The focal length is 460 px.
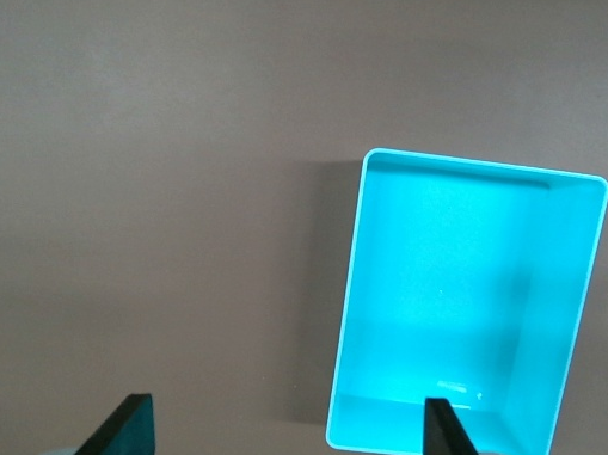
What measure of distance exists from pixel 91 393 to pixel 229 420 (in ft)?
0.60

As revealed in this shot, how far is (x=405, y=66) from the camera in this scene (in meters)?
0.53

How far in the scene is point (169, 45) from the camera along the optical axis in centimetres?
54.5

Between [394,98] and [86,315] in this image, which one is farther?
[86,315]

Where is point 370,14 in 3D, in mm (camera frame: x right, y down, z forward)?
(77, -242, 528)

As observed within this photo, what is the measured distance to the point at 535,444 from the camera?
47.8 centimetres

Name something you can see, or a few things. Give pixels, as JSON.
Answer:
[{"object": "turquoise bin", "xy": [350, 311]}]

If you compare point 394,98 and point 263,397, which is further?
point 263,397

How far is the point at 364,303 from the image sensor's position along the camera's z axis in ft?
1.86

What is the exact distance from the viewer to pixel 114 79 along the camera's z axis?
553mm

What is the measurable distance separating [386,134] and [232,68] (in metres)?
0.20

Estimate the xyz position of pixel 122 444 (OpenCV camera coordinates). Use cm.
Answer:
(-5.0, 6.0, 12.7)

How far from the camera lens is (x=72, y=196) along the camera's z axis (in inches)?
22.55

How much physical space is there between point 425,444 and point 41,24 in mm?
614

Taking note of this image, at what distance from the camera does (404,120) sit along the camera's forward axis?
0.54 m

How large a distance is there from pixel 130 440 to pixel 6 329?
575 millimetres

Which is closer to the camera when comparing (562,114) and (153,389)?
(562,114)

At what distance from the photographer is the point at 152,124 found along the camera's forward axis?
557 mm
